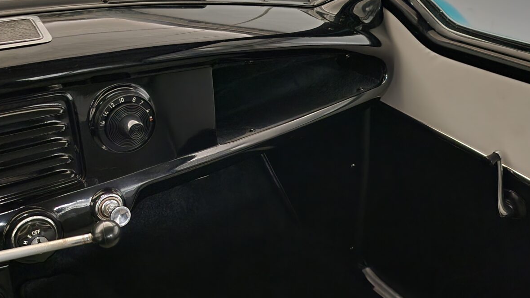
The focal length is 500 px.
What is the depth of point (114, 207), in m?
0.57
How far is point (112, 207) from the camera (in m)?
0.57
